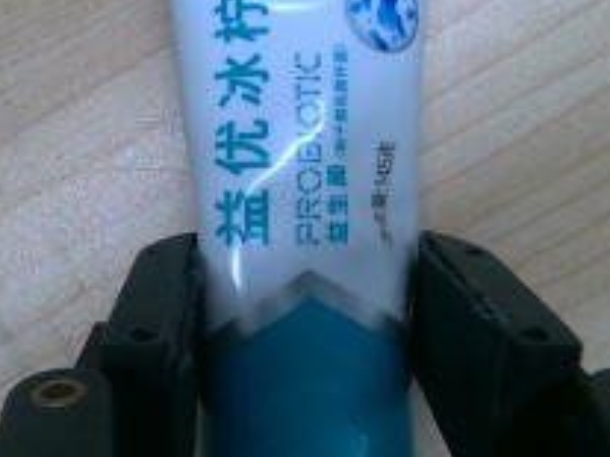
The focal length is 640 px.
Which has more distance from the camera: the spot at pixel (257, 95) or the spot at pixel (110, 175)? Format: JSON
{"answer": "spot at pixel (110, 175)"}
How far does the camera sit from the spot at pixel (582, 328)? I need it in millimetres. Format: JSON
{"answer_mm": 117}
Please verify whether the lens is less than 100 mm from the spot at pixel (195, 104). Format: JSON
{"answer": true}
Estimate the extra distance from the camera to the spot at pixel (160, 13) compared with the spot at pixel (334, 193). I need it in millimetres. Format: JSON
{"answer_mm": 28}
